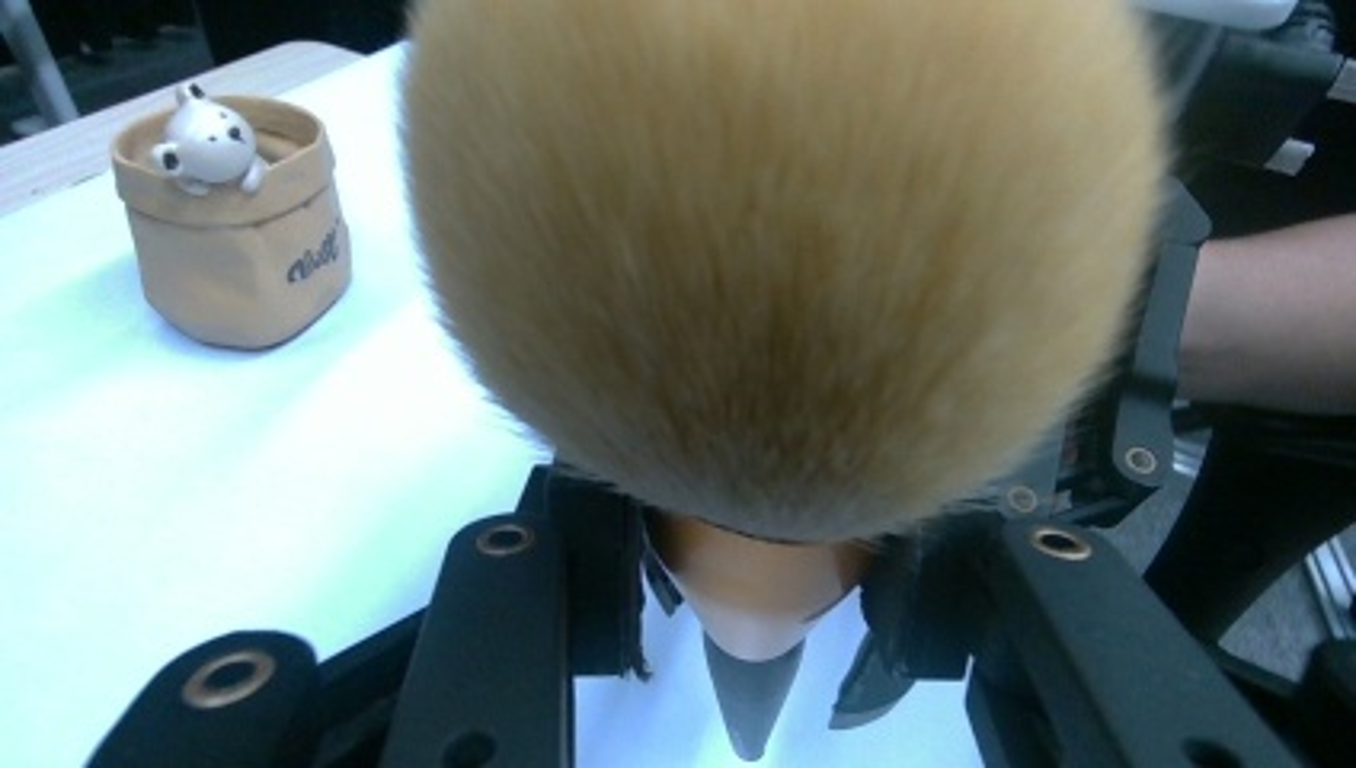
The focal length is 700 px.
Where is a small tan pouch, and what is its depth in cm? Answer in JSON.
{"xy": [241, 225], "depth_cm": 26.2}
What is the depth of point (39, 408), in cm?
26.2
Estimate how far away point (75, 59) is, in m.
1.707
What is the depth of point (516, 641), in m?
0.061
